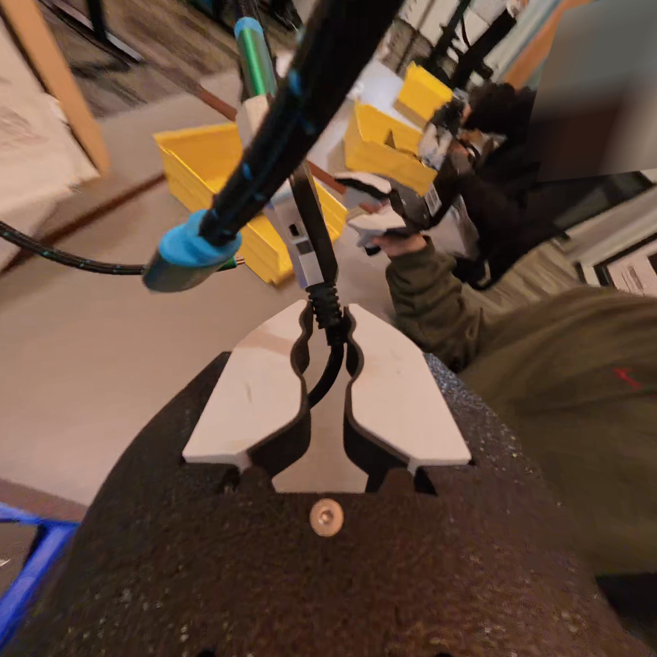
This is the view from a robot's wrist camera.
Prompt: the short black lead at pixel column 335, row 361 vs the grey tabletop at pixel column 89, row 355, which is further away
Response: The grey tabletop

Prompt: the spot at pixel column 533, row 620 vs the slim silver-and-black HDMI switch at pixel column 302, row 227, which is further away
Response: The slim silver-and-black HDMI switch at pixel column 302, row 227

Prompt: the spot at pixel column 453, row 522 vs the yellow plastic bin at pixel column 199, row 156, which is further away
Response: The yellow plastic bin at pixel column 199, row 156

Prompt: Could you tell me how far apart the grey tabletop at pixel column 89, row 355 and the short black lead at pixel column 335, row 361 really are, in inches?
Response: 15.3 inches

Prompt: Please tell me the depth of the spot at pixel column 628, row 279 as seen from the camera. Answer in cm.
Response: 63.1 centimetres

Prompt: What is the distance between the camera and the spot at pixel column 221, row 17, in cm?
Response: 246.6 centimetres

